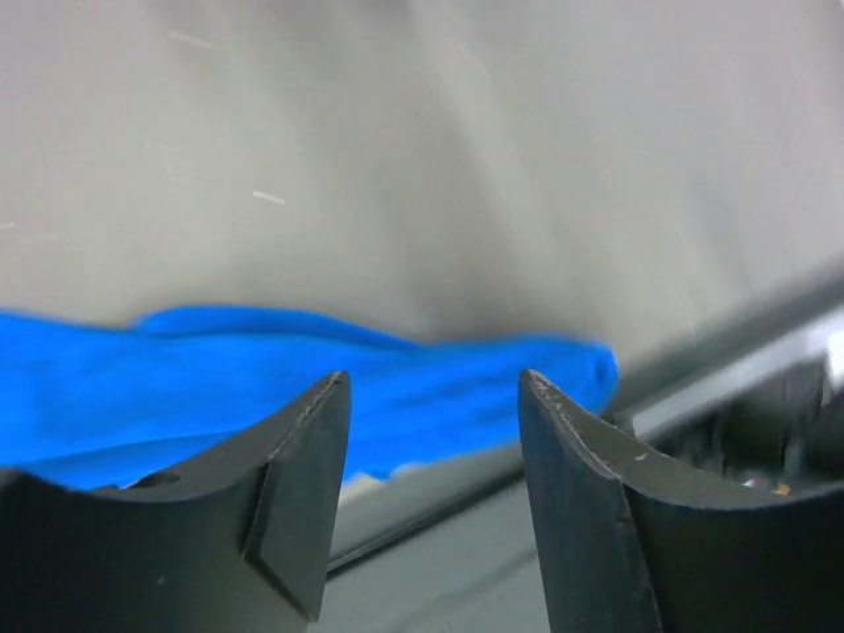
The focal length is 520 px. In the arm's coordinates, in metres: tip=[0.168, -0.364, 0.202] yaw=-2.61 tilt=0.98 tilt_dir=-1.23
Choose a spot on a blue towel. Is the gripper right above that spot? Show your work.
Blue towel: at (103, 408)
Where the gripper would land: (353, 370)
Error right in the image: about -0.141 m
Error up in the image: about -0.020 m
Image right, in the arm's axes = (cos(yaw), sin(yaw)) = (cos(-2.61), sin(-2.61)) = (-0.862, -0.507)
Image up, in the arm's axes = (-sin(yaw), cos(yaw)) = (0.507, -0.862)
Move = error right * image right + error up * image up = -0.141 * (-0.862, -0.507) + (-0.020) * (0.507, -0.862) = (0.111, 0.089) m
New position = tip + move = (0.168, -0.364) + (0.111, 0.089) = (0.279, -0.275) m
Distance to move = sqrt(0.111^2 + 0.089^2) = 0.142 m
Lined up (within 0.02 m)? 0.142 >= 0.02, so no
